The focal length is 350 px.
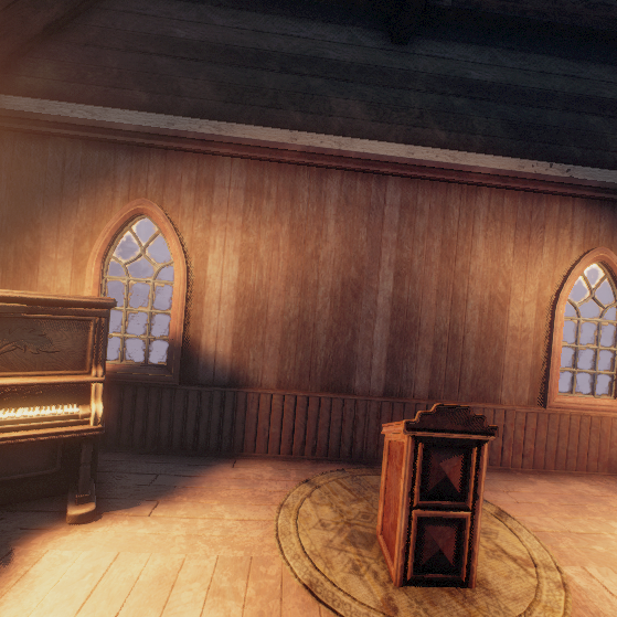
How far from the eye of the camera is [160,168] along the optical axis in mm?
4446

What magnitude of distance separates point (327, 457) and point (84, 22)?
20.4 feet

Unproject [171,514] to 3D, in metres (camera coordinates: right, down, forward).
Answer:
(-1.22, 1.84, 3.18)

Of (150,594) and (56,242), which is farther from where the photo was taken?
(56,242)

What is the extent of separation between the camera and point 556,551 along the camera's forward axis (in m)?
3.04

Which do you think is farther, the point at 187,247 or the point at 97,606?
the point at 187,247

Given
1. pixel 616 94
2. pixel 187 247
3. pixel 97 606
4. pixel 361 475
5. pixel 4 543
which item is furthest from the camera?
pixel 616 94

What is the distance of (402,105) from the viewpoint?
4629 millimetres

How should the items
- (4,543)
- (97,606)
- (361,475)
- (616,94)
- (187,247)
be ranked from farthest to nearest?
(616,94), (187,247), (361,475), (4,543), (97,606)

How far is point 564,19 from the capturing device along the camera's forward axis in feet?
13.6

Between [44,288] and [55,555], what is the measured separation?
3.04 meters

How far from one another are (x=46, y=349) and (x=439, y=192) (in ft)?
15.4

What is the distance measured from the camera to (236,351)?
4510mm

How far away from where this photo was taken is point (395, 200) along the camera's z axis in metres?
4.59

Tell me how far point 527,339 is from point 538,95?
10.9ft

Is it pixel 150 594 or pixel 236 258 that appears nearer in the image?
pixel 150 594

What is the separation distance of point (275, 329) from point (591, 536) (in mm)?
3859

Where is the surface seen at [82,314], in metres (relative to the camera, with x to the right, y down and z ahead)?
(-2.11, 0.05, 3.35)

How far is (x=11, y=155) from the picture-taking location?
436 cm

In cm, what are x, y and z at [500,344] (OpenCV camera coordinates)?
(259, 49, 468)

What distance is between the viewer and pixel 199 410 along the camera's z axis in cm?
445

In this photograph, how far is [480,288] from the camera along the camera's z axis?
15.3ft

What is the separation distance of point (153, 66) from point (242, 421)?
458 cm
